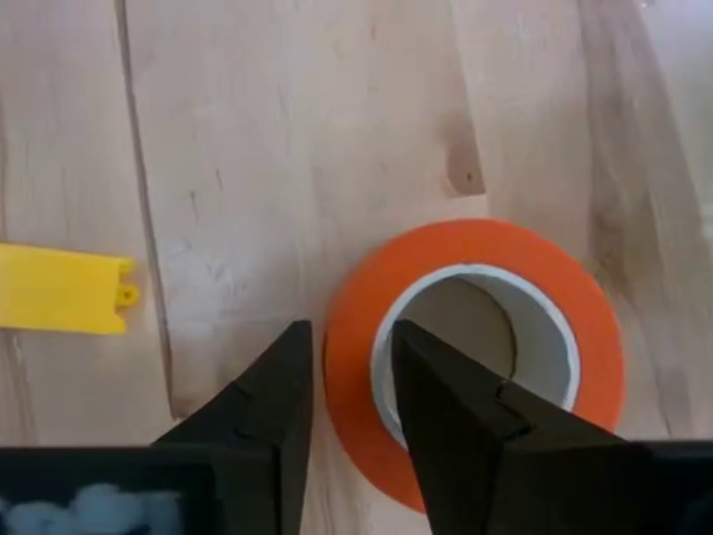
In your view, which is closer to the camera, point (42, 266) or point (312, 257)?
point (42, 266)

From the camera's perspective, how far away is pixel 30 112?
0.115 meters

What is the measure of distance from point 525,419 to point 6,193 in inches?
4.94

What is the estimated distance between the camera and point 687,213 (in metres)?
0.135

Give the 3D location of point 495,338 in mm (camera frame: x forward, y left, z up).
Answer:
(124, -34, -18)

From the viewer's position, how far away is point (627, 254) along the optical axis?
132 millimetres

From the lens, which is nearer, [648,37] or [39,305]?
[39,305]

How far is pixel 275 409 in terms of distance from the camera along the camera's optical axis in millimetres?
66

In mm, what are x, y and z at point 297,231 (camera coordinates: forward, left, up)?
(122, 15, 9)

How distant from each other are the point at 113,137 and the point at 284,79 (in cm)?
4.6

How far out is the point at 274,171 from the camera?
0.122 meters

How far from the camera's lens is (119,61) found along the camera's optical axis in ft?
0.389

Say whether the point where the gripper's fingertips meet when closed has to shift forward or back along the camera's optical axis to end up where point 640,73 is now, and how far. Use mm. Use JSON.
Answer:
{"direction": "forward", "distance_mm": 26}

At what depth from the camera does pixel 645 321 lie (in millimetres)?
131

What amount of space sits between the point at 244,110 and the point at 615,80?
100 mm

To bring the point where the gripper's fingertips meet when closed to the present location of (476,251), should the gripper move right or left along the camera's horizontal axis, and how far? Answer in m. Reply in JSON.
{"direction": "right", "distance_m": 0.024}

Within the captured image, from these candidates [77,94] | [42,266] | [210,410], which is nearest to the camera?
[210,410]

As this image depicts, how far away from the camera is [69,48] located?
0.117 meters

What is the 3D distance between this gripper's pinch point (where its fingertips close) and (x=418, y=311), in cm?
2.0

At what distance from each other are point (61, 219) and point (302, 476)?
3.37 inches

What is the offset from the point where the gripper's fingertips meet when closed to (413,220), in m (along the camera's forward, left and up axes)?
(0.016, -0.013, 0.030)

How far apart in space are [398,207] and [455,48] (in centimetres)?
4.6

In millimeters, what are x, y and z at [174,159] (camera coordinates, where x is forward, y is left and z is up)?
(119, 46, 27)

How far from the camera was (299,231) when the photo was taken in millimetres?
122

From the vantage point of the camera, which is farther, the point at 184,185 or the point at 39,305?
the point at 184,185

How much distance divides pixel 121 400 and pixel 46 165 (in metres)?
0.062

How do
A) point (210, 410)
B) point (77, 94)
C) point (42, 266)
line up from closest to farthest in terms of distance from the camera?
point (210, 410), point (42, 266), point (77, 94)
